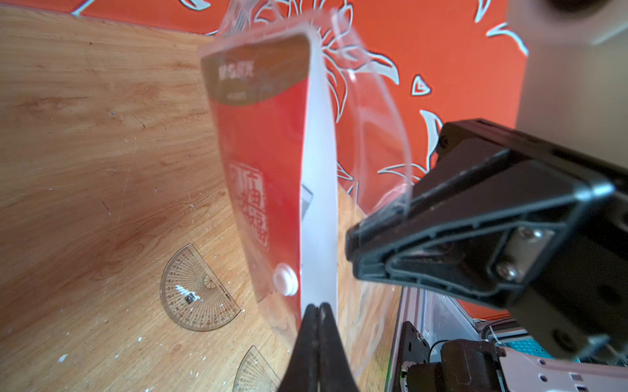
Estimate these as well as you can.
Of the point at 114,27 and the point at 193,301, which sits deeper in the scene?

Probably the point at 114,27.

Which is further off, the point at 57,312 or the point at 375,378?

That would be the point at 375,378.

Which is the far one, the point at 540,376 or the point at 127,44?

the point at 127,44

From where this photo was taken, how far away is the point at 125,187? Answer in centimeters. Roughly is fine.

The camera is 26 cm from the point at 125,187.

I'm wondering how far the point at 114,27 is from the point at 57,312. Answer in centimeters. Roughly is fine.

Just about 42 cm.

